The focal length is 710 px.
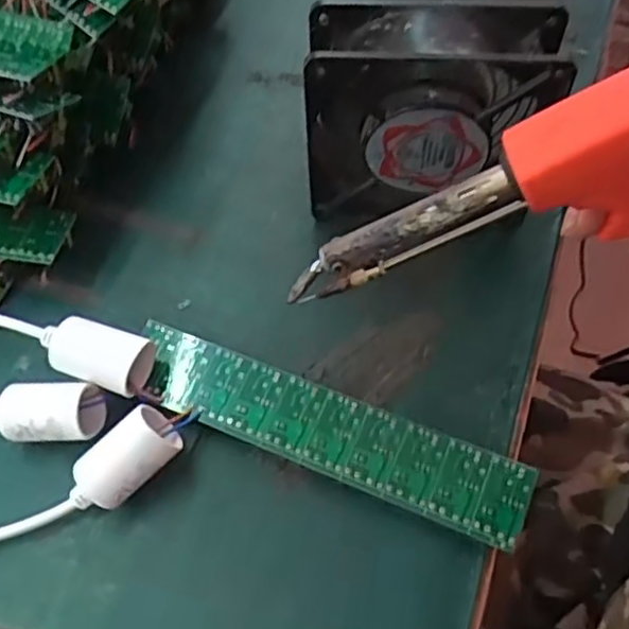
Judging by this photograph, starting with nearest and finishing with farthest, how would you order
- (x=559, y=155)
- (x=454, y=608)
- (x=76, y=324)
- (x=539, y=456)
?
(x=559, y=155)
(x=454, y=608)
(x=76, y=324)
(x=539, y=456)

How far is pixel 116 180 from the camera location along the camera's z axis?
427 mm

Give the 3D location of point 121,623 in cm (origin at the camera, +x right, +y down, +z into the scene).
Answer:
(-8.6, 13.7, 31.7)

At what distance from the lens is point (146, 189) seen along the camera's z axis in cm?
43.6

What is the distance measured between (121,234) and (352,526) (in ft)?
0.70

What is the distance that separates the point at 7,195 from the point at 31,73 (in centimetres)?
6.1

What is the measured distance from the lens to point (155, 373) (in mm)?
358

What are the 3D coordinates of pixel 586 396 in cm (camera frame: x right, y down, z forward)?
(20.1, 6.0, 52.9)

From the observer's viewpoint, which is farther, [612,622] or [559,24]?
[612,622]

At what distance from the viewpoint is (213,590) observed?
32.6 centimetres

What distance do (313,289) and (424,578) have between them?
0.14m

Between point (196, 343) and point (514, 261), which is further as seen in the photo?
point (514, 261)

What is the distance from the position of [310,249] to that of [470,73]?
123 mm

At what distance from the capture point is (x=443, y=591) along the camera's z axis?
0.32 metres

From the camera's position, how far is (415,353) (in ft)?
1.23

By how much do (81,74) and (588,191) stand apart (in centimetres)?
28.2

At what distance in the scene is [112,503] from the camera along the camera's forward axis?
323 mm

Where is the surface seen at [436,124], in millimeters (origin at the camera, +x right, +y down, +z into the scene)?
(59, -92, 345)

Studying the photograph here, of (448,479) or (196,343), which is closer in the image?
(448,479)

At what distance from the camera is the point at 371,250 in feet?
0.94

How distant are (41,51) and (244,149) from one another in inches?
5.28

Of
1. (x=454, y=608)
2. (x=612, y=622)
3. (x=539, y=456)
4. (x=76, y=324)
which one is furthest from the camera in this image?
(x=539, y=456)

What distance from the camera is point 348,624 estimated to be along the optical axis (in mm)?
317
